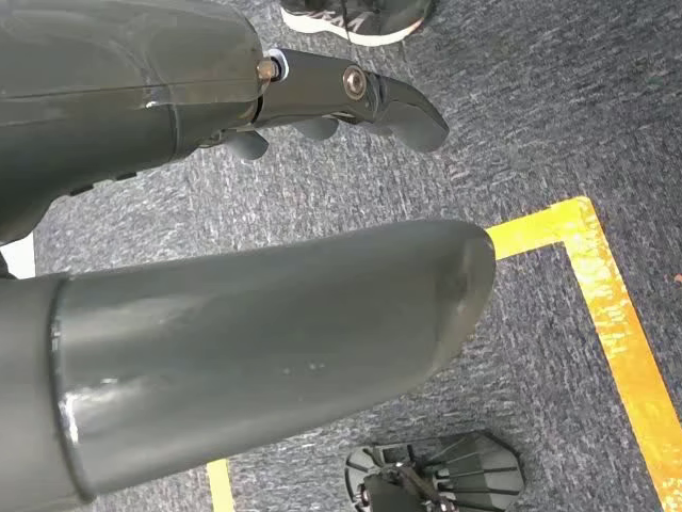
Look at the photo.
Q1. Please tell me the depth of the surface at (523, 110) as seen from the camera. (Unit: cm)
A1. 66.2 centimetres from the camera.

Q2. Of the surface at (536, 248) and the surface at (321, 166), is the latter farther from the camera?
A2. yep

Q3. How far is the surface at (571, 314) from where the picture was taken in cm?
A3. Roughly 60.2 centimetres from the viewpoint.

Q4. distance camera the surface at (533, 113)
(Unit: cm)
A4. About 65.5 centimetres from the camera.

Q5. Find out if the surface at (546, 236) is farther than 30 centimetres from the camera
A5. yep

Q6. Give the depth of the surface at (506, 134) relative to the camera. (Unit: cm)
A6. Looks like 67.0 centimetres.

